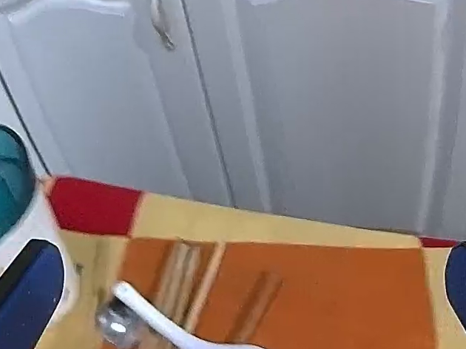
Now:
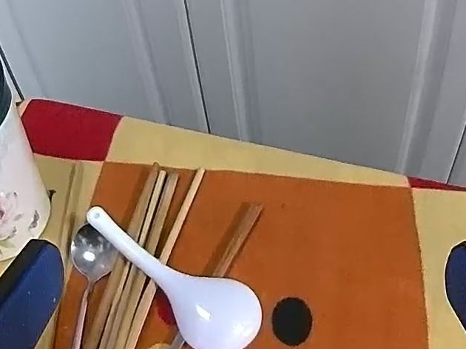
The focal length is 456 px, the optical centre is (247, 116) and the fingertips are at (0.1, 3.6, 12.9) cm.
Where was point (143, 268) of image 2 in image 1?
[169, 337]
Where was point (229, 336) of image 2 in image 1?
out of view
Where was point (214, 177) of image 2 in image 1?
[235, 248]
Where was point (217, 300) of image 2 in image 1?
out of view
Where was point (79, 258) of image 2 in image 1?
[109, 329]
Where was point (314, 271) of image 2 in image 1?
[332, 333]
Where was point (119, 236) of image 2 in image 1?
[145, 308]
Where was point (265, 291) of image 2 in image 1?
out of view
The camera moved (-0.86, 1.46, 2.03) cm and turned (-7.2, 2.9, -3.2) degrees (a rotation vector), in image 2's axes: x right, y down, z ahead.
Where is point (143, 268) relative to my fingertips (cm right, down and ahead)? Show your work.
Match in image 1: (169, 337)
Lens distortion: too large to triangulate
Depth ≈ 29.5 cm
Right of the camera ≈ -7.2 cm
Down from the camera ≈ 10.4 cm
Offset = (right, down, depth) − fingertips = (-7.2, 10.4, 29.5) − (0.1, 3.6, 12.9) = (-7.3, 6.8, 16.6) cm
Would the fingertips close on that exact spot? no
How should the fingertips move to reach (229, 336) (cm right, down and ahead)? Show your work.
Match in image 1: out of view, so can't triangulate
Depth ≈ 26.3 cm
Right of the camera ≈ -1.1 cm
Down from the camera ≈ 13.8 cm
Offset = (right, down, depth) − fingertips = (-1.1, 13.8, 26.3) − (0.1, 3.6, 12.9) = (-1.2, 10.2, 13.4) cm
Would the fingertips close on that exact spot? no
